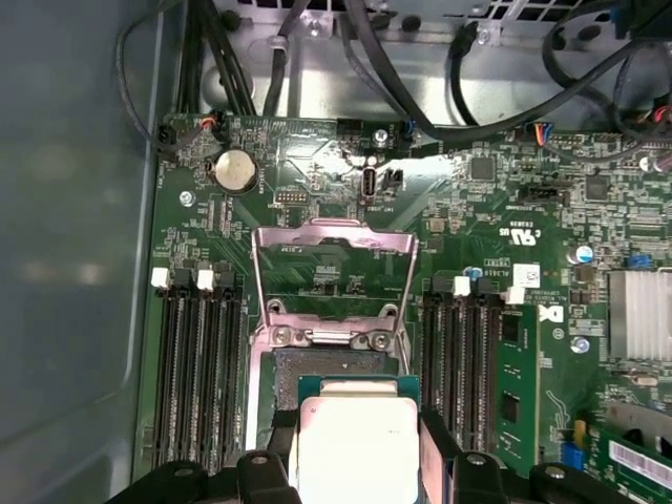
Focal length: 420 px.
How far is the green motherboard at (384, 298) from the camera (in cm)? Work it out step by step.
Actual size: about 22.4 cm
Opposite edges: (147, 298), (608, 298)
Size in pixels = 608 - 147 = 461 px
Distance = focal length * actual size / size in pixels = 420 * 22.4 / 461 = 20.4 cm
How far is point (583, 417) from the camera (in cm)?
19.7
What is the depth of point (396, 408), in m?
0.150
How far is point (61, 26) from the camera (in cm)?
13.5
